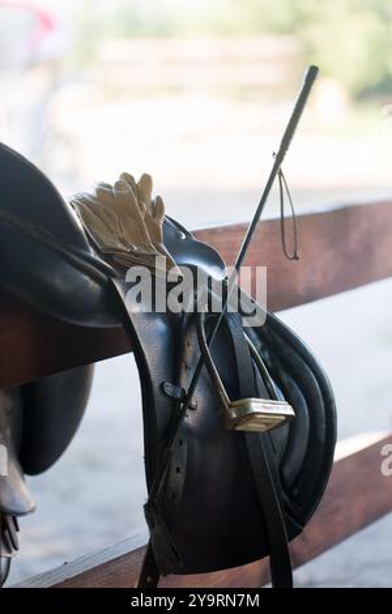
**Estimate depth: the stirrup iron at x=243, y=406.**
From the viewpoint of this photo, the stirrup iron at x=243, y=406 is 183.5 cm away.

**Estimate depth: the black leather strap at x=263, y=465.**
From the viewpoint of this photo, the black leather strap at x=263, y=465 is 197.6 cm away.

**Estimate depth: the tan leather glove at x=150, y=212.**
From the viewpoint of this photo, the tan leather glove at x=150, y=212 is 208.7 cm away.

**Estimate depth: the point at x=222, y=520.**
From the viewpoint of this photo, the point at x=222, y=520 is 196.5 cm away.

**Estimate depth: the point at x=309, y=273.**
From the viewpoint of this photo, the point at x=309, y=273 is 259.0 cm away.

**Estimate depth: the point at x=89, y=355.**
From the viewpoint of this photo, the point at x=89, y=355 is 206.0 cm away.

